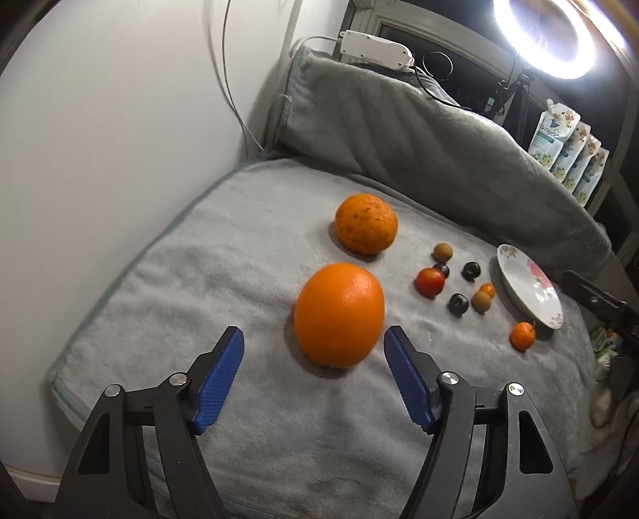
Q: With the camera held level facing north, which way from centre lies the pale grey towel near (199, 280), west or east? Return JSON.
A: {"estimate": "west"}
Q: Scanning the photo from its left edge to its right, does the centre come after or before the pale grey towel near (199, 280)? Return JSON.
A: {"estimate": "after"}
